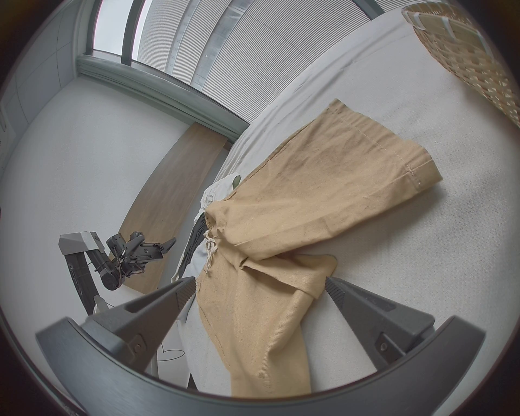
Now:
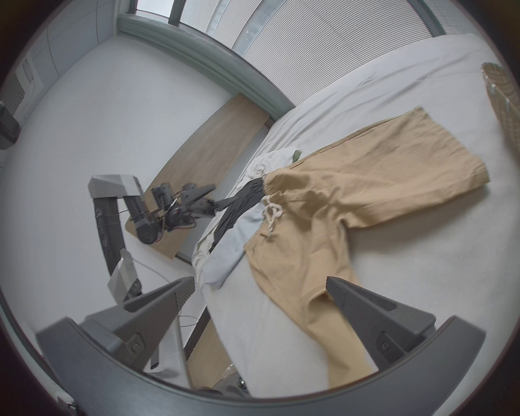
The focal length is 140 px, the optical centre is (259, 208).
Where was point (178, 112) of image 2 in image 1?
[137, 151]
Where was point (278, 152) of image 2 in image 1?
[222, 180]
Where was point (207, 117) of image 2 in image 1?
[166, 152]
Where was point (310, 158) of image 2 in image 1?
[242, 184]
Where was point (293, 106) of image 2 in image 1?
[248, 124]
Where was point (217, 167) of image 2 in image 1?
[181, 200]
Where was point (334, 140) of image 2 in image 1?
[262, 161]
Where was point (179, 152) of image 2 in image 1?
[142, 192]
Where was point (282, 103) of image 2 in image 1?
[236, 125]
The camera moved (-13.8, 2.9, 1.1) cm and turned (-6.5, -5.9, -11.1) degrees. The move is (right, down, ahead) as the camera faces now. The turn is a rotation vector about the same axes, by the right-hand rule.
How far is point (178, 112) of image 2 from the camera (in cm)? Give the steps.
Same point in image 1: (137, 151)
Lens distortion: too large to triangulate
Estimated depth ≈ 91.1 cm
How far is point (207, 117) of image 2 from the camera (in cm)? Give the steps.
Same point in image 1: (166, 152)
Lens distortion: too large to triangulate
Estimated depth ≈ 102.0 cm
